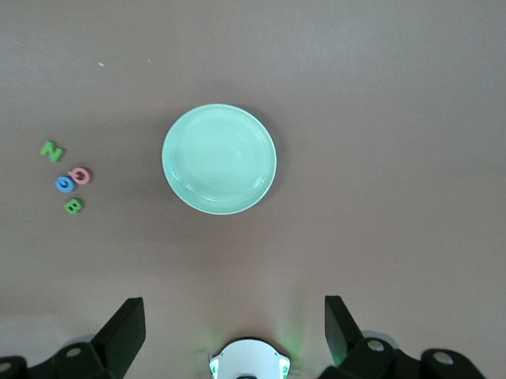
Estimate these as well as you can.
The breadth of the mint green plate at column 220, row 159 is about 19.8 cm.
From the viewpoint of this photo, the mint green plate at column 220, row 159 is 55.1 cm away.
